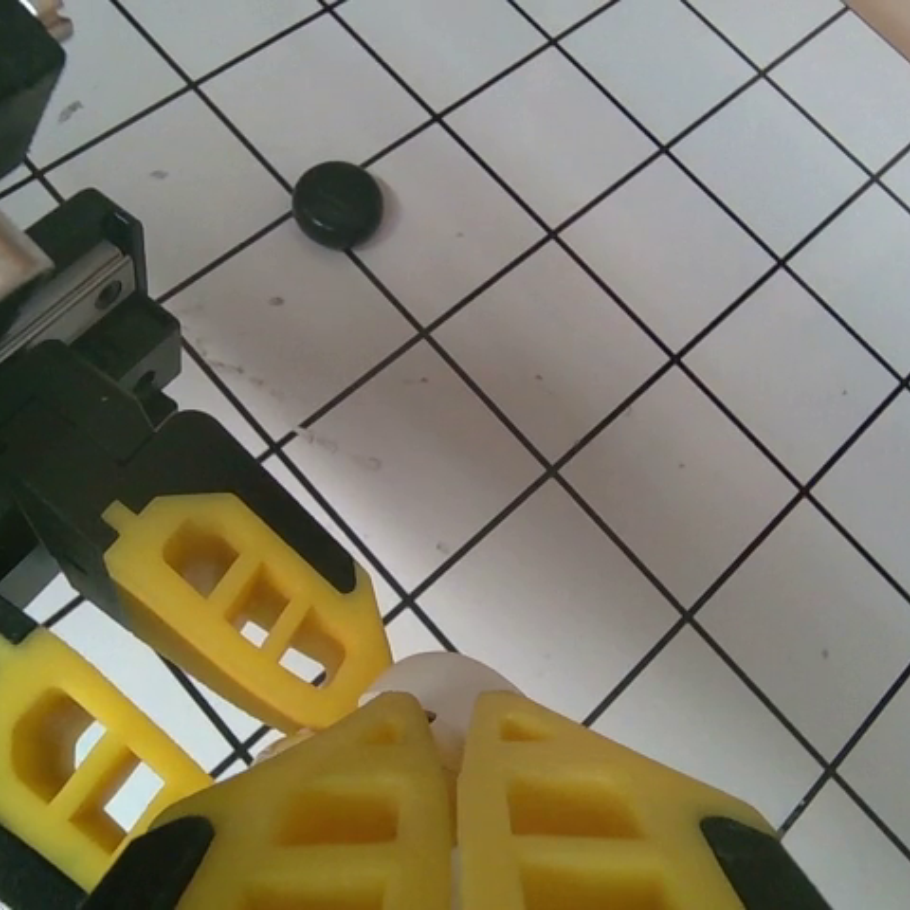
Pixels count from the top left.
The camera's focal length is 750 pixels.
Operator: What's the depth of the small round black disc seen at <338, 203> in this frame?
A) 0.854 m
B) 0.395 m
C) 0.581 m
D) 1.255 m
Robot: B
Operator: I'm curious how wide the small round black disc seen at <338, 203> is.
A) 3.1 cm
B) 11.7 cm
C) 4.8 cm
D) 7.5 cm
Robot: C
